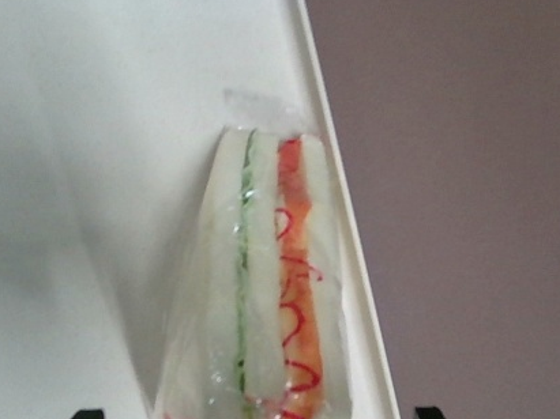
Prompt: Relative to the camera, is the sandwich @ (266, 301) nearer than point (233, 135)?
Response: yes

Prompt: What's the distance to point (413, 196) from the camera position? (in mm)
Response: 277

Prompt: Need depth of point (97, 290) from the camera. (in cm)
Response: 22.7

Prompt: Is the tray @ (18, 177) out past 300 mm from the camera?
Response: no

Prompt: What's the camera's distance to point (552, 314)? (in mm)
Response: 301

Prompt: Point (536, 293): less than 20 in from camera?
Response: yes

